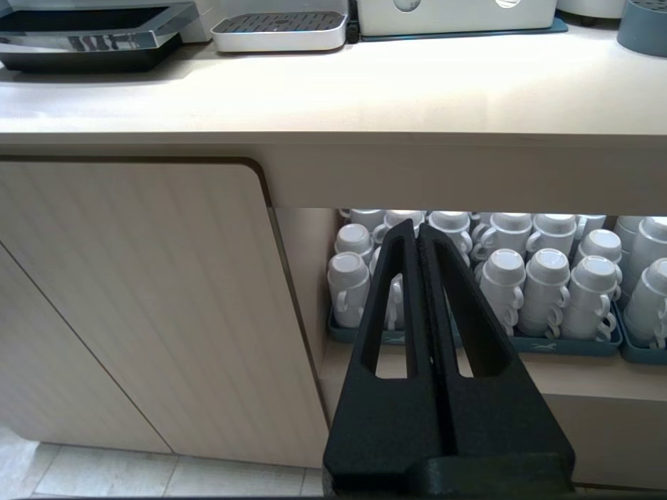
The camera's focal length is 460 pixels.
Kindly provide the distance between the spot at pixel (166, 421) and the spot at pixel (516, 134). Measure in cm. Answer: 92.6 centimetres
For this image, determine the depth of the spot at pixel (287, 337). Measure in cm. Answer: 72.5 centimetres
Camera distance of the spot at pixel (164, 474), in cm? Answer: 115.5 centimetres
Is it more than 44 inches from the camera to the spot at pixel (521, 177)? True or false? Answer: false
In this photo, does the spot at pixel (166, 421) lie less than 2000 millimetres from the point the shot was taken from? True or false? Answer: true
